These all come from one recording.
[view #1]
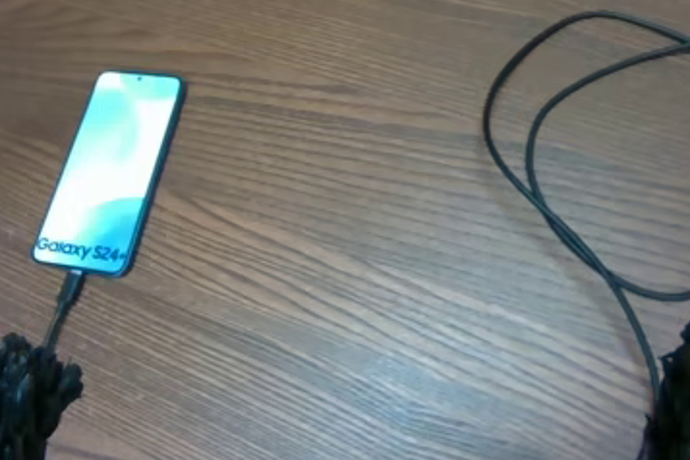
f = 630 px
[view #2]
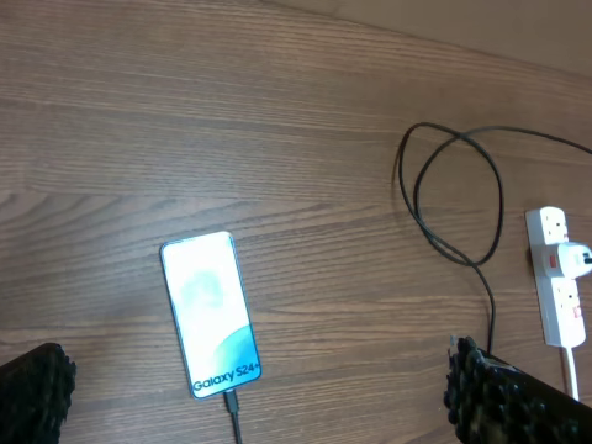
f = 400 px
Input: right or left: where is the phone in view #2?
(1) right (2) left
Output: (2)
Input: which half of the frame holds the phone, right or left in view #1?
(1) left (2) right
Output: (1)
